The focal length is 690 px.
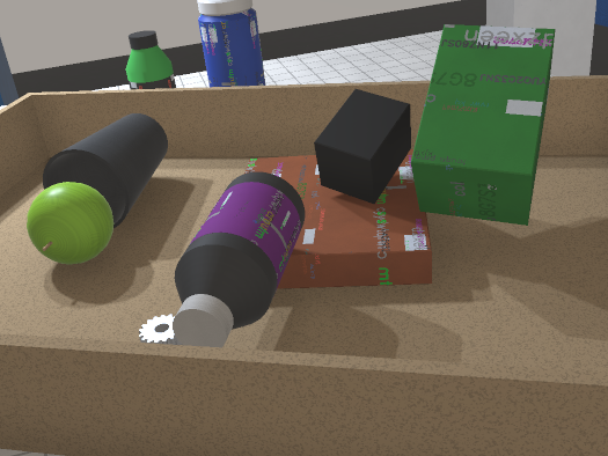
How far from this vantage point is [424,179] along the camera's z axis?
0.47 metres

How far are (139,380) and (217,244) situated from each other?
8.7 cm

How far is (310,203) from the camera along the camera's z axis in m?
0.54

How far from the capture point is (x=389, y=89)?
64.2 centimetres

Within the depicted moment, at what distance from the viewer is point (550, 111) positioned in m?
0.62

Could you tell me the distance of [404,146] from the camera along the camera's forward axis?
1.791 ft

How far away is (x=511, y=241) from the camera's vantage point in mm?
517

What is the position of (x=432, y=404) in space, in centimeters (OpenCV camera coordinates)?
(5.6, 7.7, 30.4)

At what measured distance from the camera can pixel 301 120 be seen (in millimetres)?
677

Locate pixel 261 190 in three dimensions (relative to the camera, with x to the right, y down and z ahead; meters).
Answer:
(-0.027, -0.024, 0.441)

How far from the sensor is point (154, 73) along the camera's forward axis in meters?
0.75

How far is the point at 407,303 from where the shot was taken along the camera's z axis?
1.515 feet

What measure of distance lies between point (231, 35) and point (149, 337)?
36.8 cm

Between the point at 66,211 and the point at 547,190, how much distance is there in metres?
0.39

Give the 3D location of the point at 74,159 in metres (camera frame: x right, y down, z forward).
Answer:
(-0.203, -0.061, 0.612)

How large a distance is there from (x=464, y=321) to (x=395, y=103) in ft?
0.59

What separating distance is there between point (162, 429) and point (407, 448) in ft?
0.40
